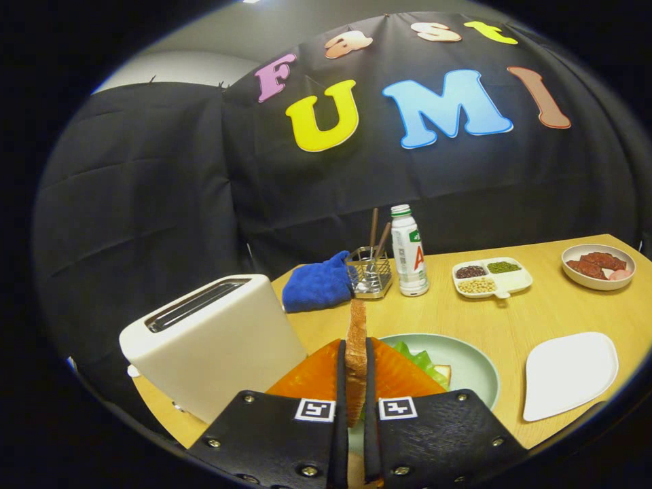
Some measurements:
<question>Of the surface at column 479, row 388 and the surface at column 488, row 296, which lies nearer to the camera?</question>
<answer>surface at column 479, row 388</answer>
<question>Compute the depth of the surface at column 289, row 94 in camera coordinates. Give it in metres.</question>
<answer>0.734</answer>
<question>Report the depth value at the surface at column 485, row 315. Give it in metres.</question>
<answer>0.274</answer>
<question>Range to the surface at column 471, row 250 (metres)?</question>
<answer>0.560</answer>
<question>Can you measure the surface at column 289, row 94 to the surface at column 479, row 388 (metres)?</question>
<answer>1.134</answer>
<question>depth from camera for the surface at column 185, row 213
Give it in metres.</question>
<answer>0.863</answer>
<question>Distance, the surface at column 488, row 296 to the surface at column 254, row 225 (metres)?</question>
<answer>0.960</answer>
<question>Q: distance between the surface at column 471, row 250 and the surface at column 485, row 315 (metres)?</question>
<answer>0.355</answer>
